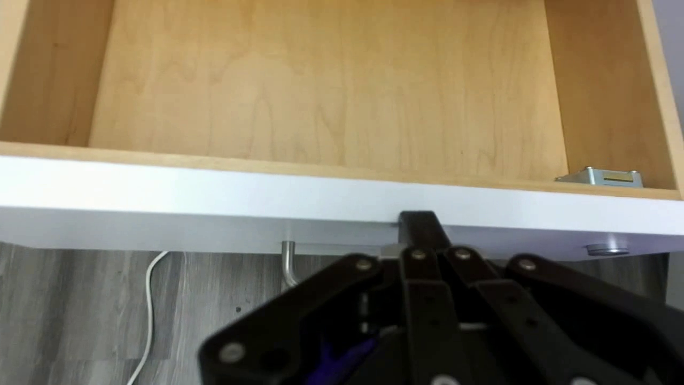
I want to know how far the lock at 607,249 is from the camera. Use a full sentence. From the viewpoint of this photo, the lock at 607,249 is 21.5 cm away.
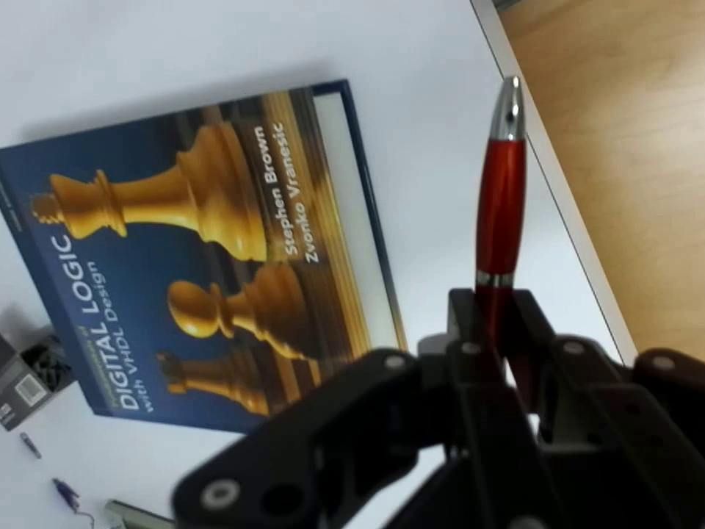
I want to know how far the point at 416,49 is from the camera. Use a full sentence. From the viewpoint of this photo, the point at 416,49 is 23.9 cm away.
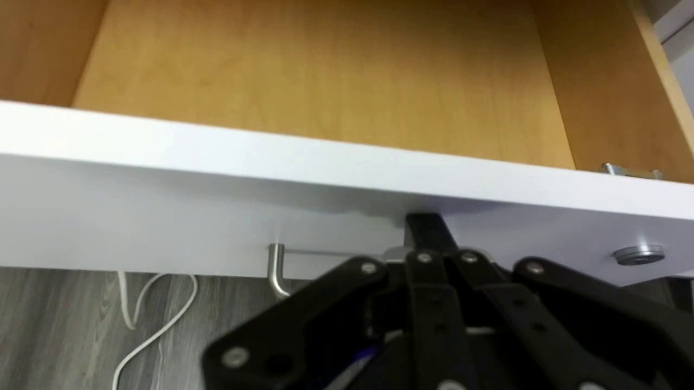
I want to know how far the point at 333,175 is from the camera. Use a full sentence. From the viewpoint of this photo, the point at 333,175 is 13.6 cm away.
